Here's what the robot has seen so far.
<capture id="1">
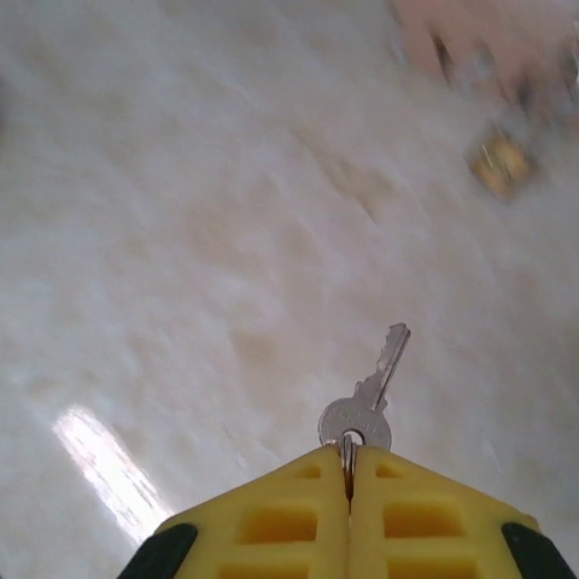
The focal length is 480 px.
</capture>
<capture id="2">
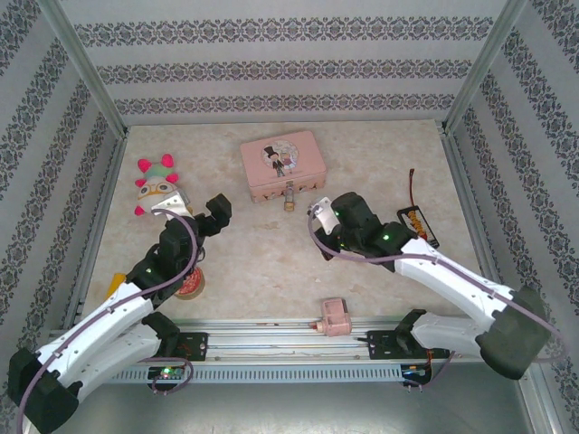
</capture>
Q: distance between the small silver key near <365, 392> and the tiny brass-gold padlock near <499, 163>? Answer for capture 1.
20.2 centimeters.
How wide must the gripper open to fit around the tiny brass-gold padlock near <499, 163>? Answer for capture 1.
3.5 centimeters.
